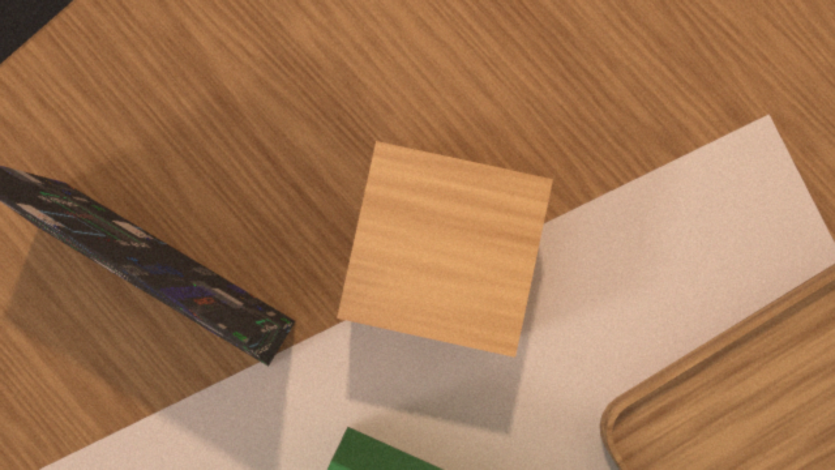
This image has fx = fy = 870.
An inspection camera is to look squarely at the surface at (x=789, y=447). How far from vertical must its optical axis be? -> 0 degrees
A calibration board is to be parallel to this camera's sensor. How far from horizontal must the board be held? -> 3 degrees
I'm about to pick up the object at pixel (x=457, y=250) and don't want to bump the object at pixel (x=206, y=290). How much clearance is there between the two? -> 18 millimeters
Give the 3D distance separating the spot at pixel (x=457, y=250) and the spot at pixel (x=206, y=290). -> 69 millimeters
